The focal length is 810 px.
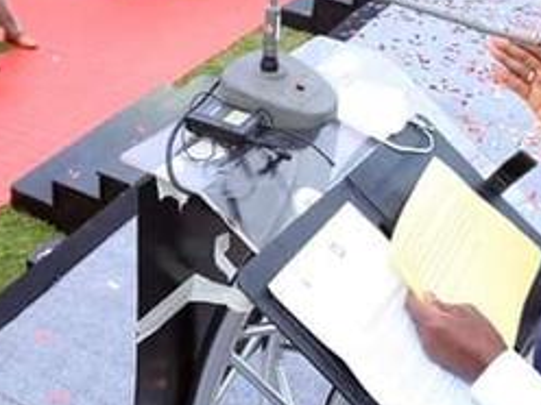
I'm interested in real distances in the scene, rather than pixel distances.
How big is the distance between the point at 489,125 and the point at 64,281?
2.82m

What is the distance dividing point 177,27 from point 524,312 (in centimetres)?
554

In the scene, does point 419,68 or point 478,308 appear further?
point 419,68

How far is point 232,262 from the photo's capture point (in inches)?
50.9

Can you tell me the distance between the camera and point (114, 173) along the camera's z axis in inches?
149

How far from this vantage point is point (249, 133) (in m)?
1.14

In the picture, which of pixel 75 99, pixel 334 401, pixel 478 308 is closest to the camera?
pixel 478 308

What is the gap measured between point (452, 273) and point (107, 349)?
2.10m

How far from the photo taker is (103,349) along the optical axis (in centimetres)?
296

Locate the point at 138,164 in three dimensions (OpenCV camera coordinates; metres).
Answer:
(-0.65, -0.19, 3.86)

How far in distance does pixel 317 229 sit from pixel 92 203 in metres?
2.93

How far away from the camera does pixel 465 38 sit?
6049 millimetres

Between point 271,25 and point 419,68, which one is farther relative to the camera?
point 419,68

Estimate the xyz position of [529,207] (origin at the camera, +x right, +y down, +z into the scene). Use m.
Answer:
(1.24, 0.02, 4.06)

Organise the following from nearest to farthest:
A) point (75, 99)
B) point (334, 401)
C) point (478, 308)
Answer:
point (478, 308), point (334, 401), point (75, 99)

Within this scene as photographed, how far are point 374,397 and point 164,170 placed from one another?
446 millimetres

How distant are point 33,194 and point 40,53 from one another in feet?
7.08

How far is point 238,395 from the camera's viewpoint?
287 centimetres

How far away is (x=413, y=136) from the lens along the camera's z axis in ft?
4.33

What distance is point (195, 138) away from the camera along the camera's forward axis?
1.20 metres

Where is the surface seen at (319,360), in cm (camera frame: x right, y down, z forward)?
(6, 19, 99)

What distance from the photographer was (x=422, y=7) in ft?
4.17
